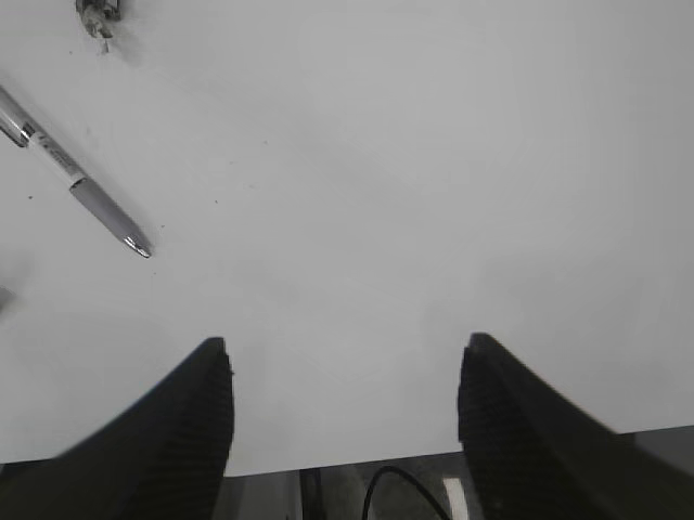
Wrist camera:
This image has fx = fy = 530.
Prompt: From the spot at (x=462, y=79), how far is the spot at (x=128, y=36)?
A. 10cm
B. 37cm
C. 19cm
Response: C

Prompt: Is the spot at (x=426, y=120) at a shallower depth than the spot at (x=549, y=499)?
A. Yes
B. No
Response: B

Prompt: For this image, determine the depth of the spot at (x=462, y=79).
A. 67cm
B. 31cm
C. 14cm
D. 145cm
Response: B

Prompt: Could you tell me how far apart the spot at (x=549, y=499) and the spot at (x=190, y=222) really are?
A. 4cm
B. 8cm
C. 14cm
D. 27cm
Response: D

